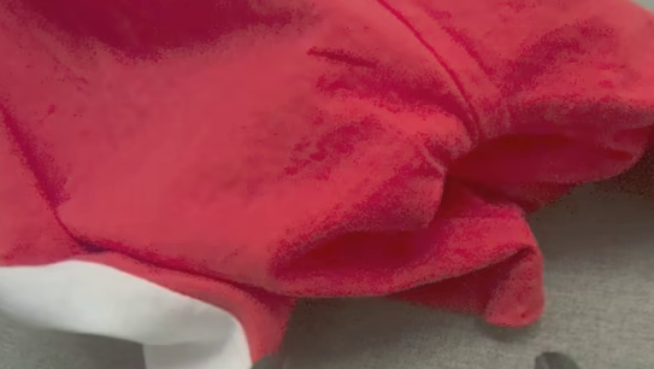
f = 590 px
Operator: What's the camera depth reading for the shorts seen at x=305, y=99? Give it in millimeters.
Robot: roughly 134 mm
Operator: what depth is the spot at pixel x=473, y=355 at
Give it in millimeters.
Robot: roughly 138 mm
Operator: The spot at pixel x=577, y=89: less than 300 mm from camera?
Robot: yep
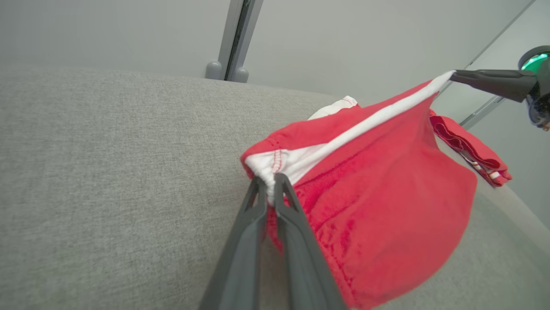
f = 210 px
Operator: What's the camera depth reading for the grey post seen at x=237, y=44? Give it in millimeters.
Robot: roughly 545 mm
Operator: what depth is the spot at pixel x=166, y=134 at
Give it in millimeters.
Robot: roughly 166 mm
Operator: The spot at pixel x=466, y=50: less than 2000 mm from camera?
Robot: yep
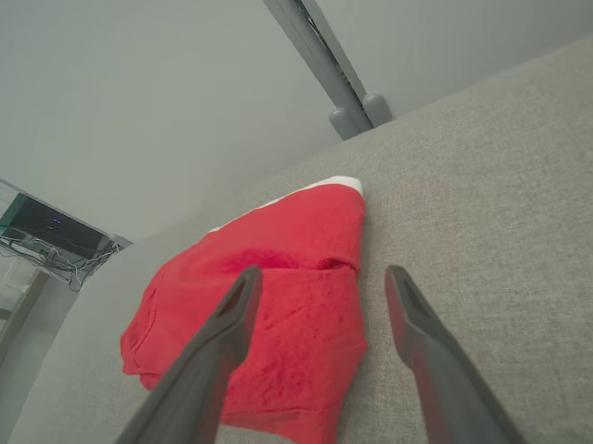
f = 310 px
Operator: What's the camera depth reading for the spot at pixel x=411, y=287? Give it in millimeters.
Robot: roughly 90 mm
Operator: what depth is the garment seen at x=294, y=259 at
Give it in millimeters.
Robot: roughly 174 mm
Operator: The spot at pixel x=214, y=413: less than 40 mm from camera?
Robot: nope
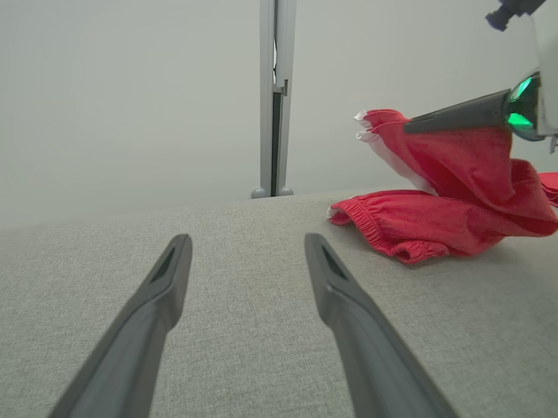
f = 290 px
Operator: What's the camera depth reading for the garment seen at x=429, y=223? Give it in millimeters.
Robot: roughly 281 mm
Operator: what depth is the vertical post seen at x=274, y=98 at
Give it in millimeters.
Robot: roughly 688 mm
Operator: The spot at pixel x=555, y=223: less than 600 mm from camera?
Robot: yep
